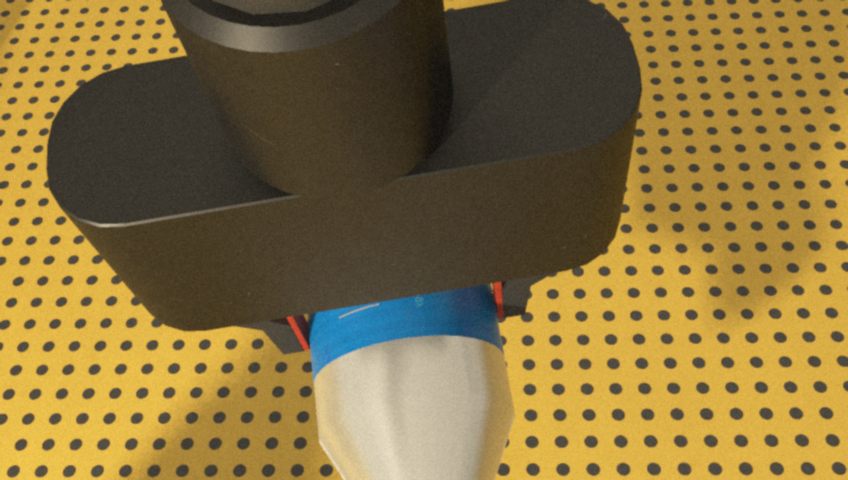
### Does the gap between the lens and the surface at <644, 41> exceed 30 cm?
Yes.

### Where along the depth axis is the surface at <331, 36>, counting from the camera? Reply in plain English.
The depth is 17.3 cm.

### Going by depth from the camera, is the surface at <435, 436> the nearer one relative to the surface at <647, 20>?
Yes.

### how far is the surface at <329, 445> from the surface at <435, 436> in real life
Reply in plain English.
About 3.8 cm.

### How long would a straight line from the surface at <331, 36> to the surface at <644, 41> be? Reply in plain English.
approx 46.6 cm

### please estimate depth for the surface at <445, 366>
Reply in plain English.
It's about 31.0 cm away.

